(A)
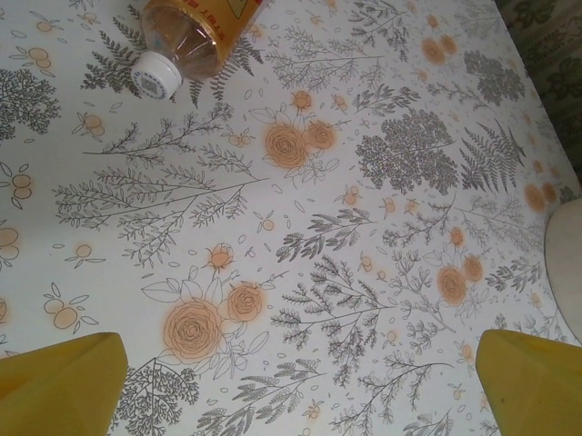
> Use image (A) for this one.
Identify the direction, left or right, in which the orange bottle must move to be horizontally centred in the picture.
Right
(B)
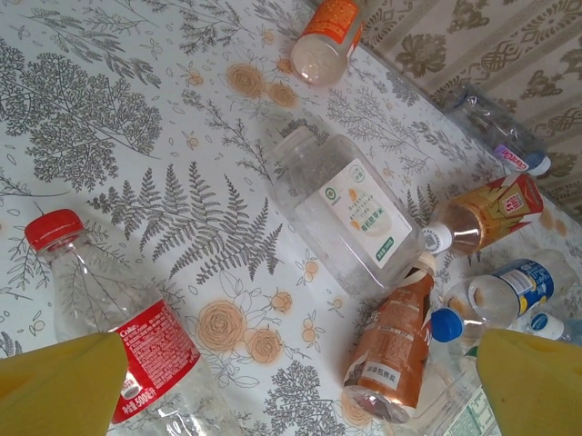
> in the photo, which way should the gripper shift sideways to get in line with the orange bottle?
Right
